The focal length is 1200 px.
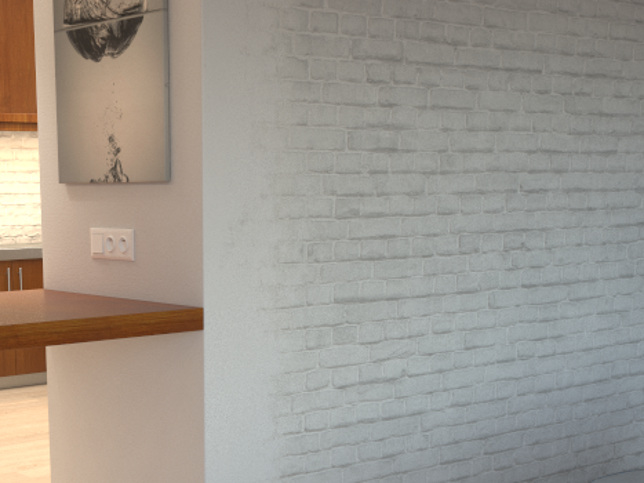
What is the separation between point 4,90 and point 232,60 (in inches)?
169

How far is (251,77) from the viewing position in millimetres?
3959

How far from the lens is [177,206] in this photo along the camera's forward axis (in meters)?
3.94

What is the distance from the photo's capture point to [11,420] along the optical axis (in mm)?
6650

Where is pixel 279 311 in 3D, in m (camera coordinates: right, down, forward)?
(-0.14, 0.23, 4.08)

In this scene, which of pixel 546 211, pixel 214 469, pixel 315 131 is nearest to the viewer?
pixel 214 469

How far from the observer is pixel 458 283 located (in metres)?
4.70

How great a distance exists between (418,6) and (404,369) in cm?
127

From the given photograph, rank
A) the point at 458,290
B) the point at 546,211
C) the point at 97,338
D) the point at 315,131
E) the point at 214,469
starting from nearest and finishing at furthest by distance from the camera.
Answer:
the point at 97,338
the point at 214,469
the point at 315,131
the point at 458,290
the point at 546,211

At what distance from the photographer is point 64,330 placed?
11.5 feet

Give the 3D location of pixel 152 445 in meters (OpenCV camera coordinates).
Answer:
(-0.58, 0.69, 4.09)

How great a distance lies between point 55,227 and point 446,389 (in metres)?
1.61

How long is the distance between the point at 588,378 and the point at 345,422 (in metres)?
1.46

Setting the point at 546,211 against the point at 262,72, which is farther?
the point at 546,211

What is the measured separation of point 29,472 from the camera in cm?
539

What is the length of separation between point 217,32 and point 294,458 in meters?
1.43

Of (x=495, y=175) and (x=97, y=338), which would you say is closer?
(x=97, y=338)

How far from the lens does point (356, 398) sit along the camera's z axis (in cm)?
435

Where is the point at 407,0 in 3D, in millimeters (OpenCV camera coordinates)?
(281, -810, 4434)

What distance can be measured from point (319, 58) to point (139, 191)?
0.73 metres

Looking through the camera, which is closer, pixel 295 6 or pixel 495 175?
pixel 295 6

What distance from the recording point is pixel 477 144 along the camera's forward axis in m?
4.73

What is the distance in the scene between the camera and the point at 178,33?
3901 mm
